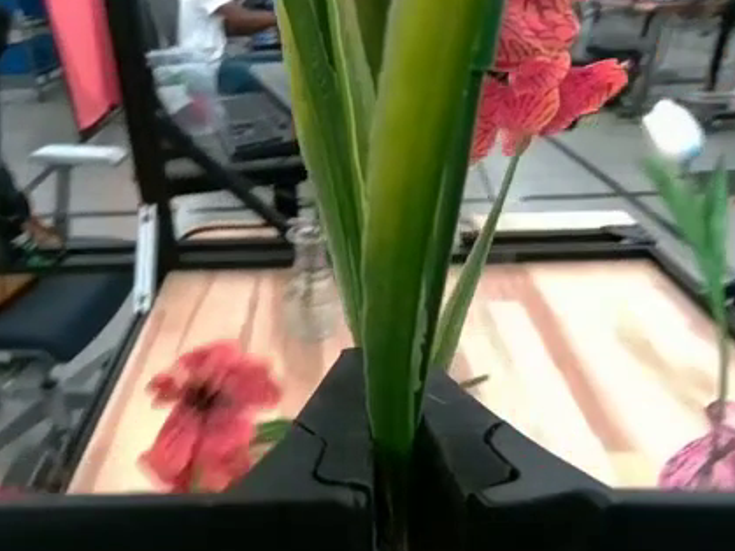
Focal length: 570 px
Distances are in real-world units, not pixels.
What distance is there between the spot at <685, 153> and the spot at <506, 281>?

43.6 centimeters

Okay, how far behind the spot at <506, 281> does the spot at <697, 18> sit?

434.5 centimeters

Is the distance from the camera to the spot at <232, 288> greater than the distance to the spot at <272, 523>? Yes or no?

Yes

how far is it the spot at <590, 286> to the spot at <386, 341>

80.9 centimeters

Camera-to-spot at <685, 153> range?

40.9 centimeters

